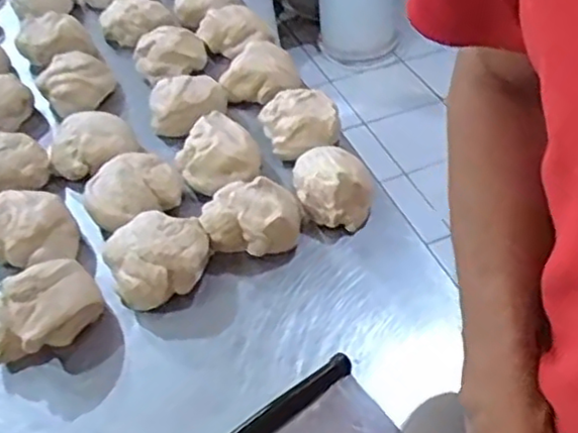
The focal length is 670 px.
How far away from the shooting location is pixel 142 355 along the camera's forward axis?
637 millimetres

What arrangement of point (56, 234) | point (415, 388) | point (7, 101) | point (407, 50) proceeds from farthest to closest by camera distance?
point (407, 50), point (7, 101), point (56, 234), point (415, 388)

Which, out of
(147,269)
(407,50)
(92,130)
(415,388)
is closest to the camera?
(415,388)

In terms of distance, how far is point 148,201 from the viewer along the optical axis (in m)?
0.74

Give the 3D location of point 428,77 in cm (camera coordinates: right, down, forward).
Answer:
(47.9, -47.5, 224.6)

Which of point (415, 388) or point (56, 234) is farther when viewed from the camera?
point (56, 234)

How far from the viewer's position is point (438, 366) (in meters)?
0.59

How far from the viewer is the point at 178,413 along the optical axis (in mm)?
586

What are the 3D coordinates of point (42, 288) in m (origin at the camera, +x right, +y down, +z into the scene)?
(-0.214, 0.064, 0.629)

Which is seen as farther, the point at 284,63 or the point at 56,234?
the point at 284,63

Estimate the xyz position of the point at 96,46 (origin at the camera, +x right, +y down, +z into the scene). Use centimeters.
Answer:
(-26.8, -24.1, 100.4)

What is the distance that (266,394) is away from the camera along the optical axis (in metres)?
0.59

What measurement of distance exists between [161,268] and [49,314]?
101 mm

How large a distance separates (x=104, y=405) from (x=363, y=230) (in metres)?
0.30

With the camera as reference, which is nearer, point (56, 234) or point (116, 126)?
point (56, 234)

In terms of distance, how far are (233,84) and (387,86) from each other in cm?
139.8

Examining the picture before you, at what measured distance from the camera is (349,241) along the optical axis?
0.70 metres

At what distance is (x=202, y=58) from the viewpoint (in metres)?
0.96

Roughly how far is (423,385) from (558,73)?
1.284 feet

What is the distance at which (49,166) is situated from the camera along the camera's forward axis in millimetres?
813

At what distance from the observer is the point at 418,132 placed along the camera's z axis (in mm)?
2058

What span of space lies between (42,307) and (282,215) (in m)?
0.23

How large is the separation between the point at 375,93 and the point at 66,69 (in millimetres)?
1394
